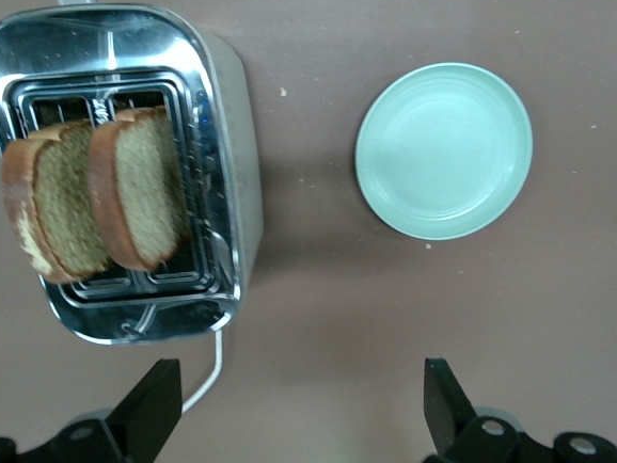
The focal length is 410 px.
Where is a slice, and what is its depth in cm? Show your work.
Pixel: (47, 206)
Endpoints: (43, 129), (63, 282)
Size in pixels = √((63 − 43)² + (282 − 129)²) = 154 px
Real size ≈ 10.2 cm
Depth = focal length × real size / size in pixels = 410 × 10.2 / 154 = 27.2 cm
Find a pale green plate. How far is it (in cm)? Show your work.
Pixel: (444, 150)
Endpoints: (379, 216), (508, 87)
Size in pixels = √((508 − 379)² + (216 − 87)²) = 182 px
Real size ≈ 19.9 cm
Depth = focal length × real size / size in pixels = 410 × 19.9 / 182 = 44.8 cm
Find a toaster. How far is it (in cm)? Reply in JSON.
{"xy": [78, 60], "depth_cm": 26.3}
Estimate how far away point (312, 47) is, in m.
0.443
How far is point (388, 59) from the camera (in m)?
0.451
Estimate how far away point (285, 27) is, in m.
0.436
